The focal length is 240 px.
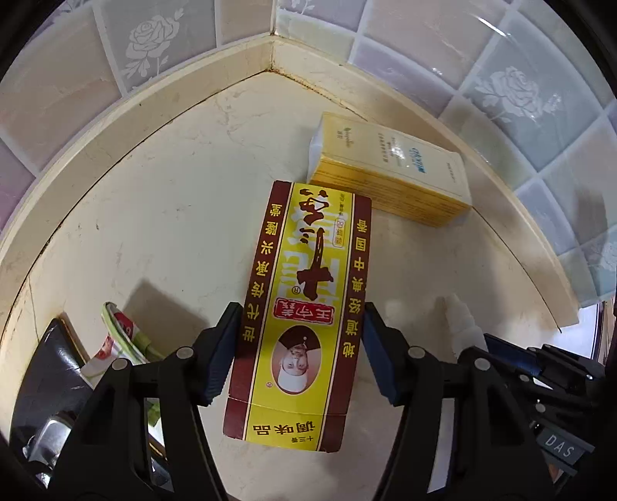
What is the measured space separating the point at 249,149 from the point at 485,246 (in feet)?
0.790

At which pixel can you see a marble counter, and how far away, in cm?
[166, 200], 16.3 cm

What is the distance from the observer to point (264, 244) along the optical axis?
0.404ft

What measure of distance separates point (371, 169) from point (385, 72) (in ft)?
0.420

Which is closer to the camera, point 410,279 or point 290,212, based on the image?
point 290,212

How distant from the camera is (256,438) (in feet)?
0.287

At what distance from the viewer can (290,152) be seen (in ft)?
0.626

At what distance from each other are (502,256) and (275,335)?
0.242m

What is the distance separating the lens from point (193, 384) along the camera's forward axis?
0.063 m

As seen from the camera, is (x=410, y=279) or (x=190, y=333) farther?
(x=410, y=279)

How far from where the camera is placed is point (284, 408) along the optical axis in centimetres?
9.7

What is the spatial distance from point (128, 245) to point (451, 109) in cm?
28.9

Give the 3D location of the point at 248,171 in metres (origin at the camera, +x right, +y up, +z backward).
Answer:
(-0.043, 0.059, -0.180)

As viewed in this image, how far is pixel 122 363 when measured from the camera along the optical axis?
2.40 inches

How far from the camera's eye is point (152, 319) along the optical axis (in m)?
0.129

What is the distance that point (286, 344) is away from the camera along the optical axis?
0.107 meters

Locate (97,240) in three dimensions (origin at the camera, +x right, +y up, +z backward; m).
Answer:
(-0.169, 0.003, -0.143)

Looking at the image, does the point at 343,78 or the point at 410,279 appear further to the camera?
the point at 343,78
